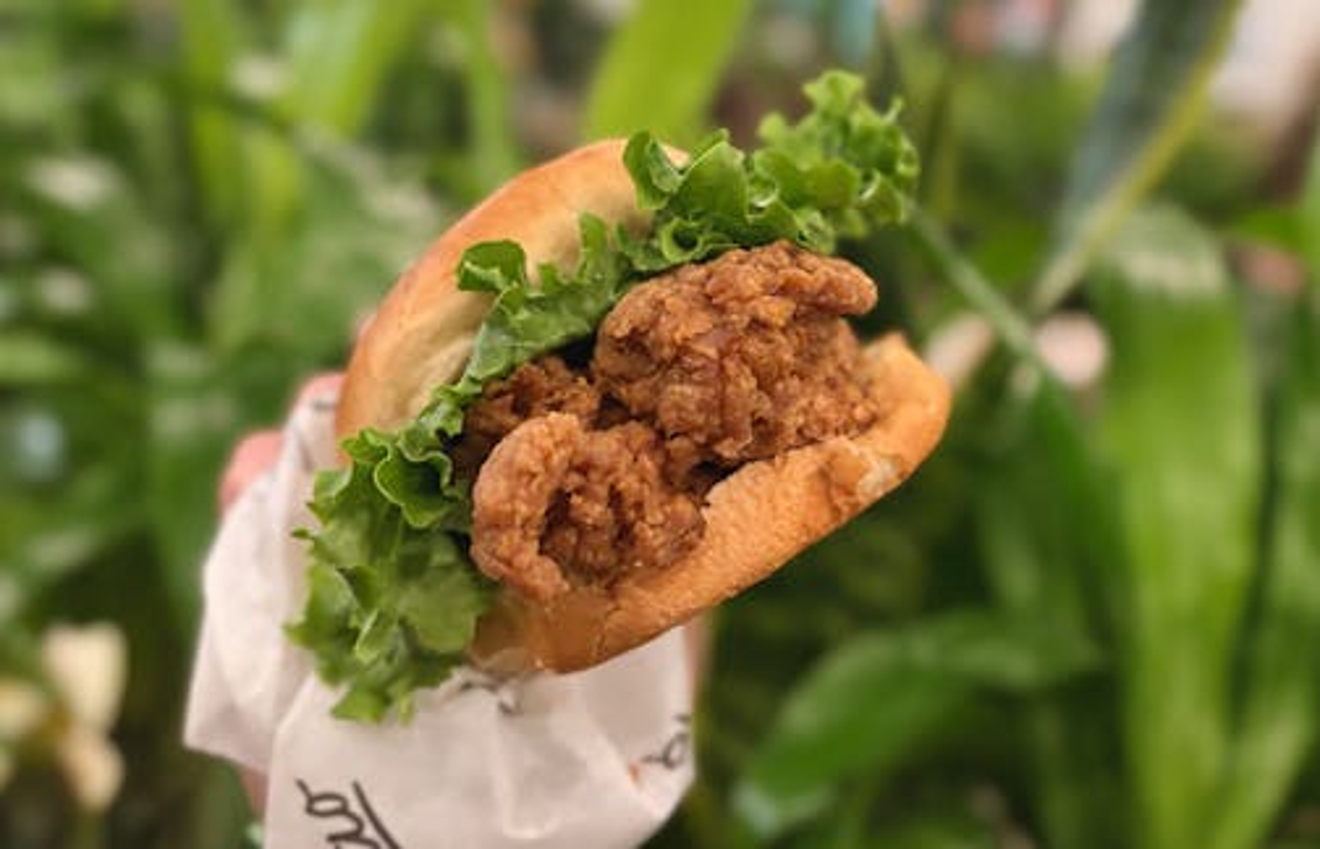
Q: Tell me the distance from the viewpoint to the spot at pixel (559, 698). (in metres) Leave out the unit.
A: 0.467
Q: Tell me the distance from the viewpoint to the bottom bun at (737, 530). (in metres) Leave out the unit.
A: 0.422
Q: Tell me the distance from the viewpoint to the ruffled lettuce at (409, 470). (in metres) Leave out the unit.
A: 0.418
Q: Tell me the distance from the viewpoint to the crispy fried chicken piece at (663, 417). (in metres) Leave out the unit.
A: 0.421
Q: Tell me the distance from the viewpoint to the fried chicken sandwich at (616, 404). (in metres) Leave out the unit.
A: 0.432
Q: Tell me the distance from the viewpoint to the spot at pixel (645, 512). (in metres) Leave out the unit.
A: 0.416
